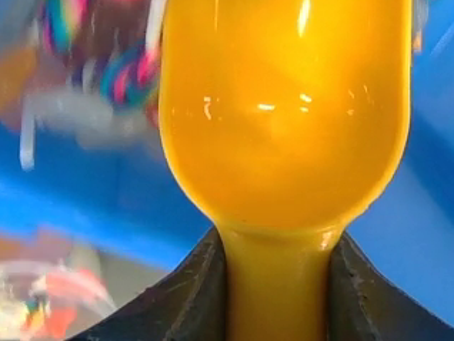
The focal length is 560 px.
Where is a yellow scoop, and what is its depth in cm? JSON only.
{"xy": [283, 89], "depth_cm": 12.8}
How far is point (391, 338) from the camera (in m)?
0.08
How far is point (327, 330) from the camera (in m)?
0.12
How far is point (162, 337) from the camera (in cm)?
7.9
